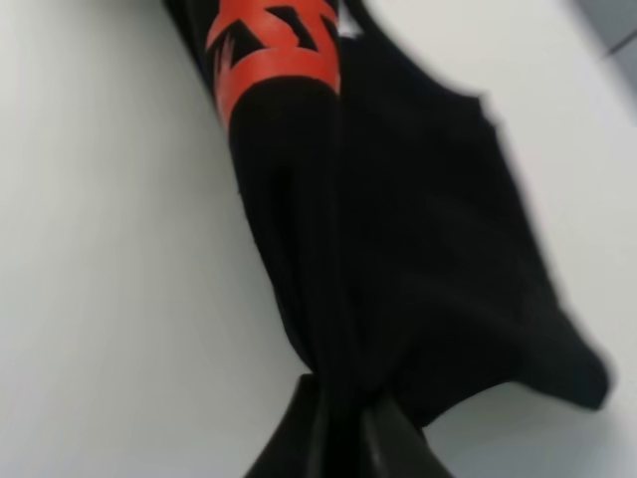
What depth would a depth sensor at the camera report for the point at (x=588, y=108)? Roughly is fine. 428 millimeters
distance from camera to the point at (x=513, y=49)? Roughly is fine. 421 millimeters
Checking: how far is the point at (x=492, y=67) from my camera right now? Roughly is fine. 411 millimeters
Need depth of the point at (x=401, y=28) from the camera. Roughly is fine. 397 millimeters
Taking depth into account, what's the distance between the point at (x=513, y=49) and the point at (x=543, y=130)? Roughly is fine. 62 millimeters
